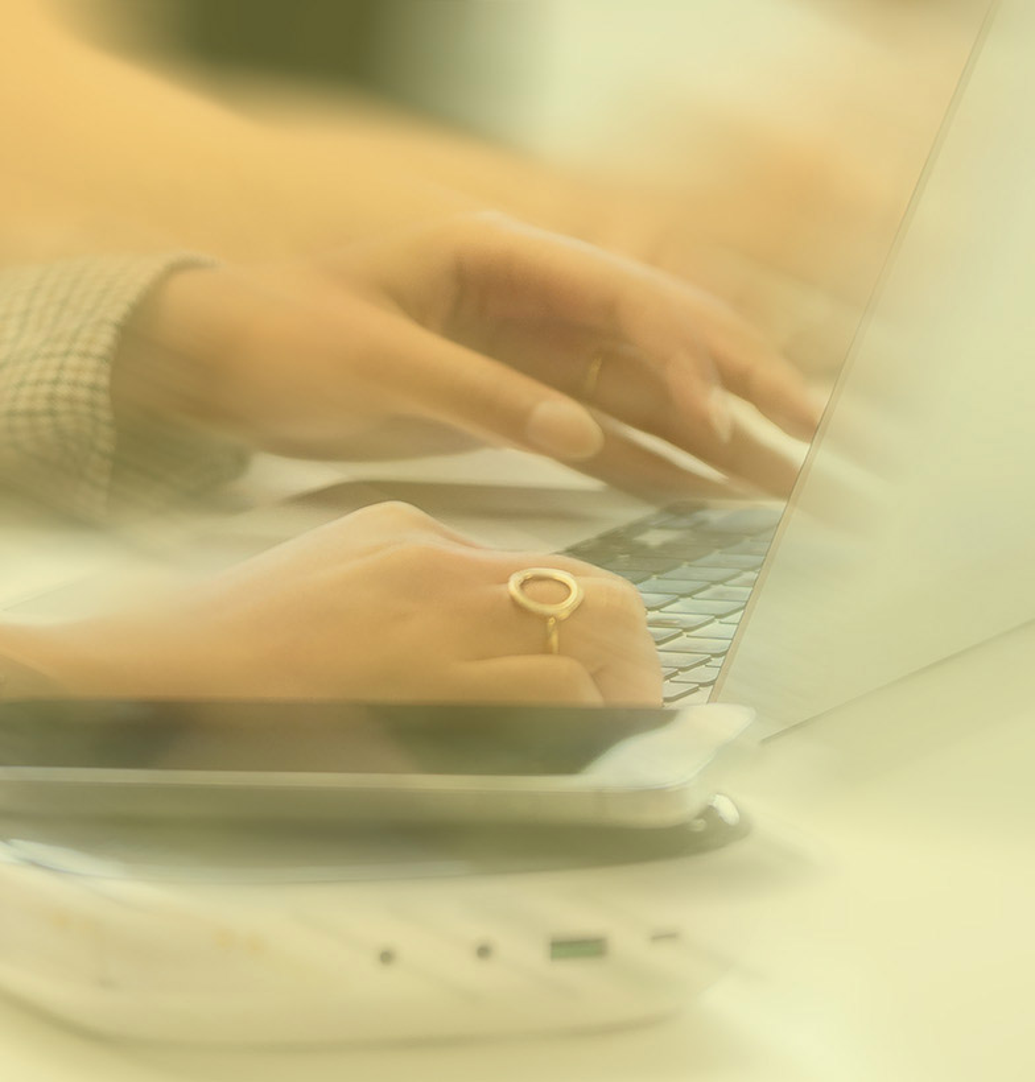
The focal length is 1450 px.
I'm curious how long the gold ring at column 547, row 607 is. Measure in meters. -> 0.022
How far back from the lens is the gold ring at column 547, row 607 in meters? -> 0.362
